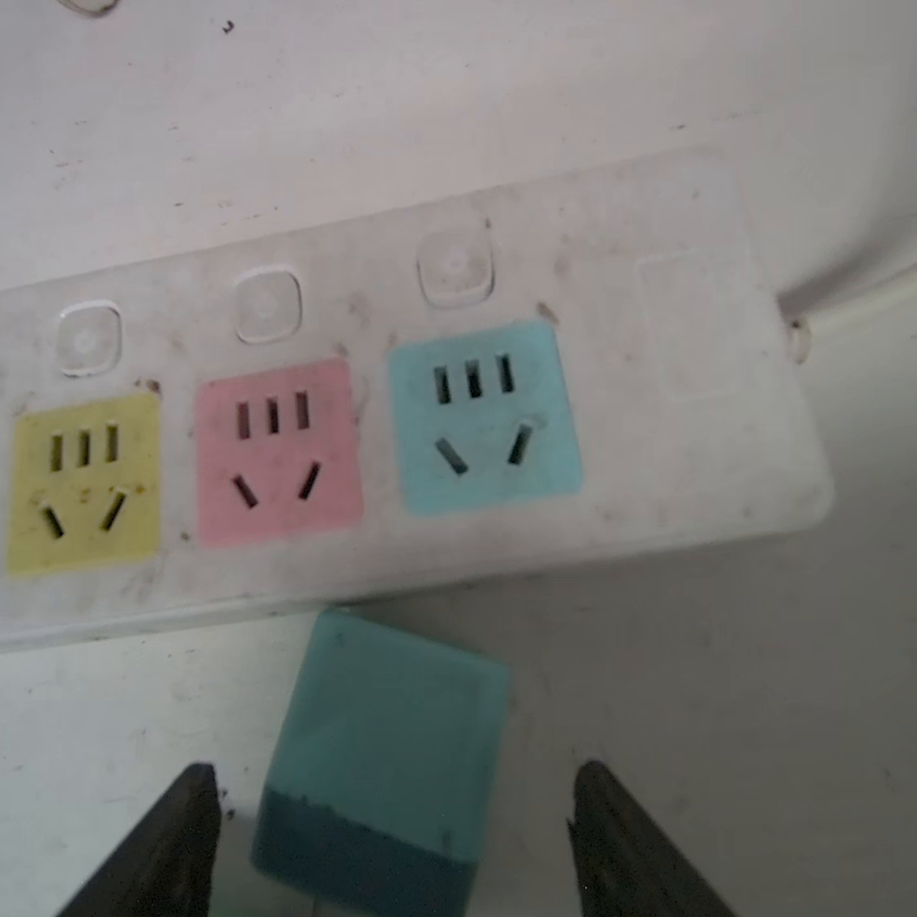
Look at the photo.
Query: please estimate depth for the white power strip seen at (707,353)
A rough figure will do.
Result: 11 centimetres, roughly.
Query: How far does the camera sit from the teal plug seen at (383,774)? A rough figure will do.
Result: Depth: 10 centimetres.
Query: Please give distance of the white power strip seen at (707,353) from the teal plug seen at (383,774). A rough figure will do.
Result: It comes to 10 centimetres.
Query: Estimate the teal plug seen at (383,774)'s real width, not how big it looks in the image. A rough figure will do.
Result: The teal plug seen at (383,774): about 4 centimetres.
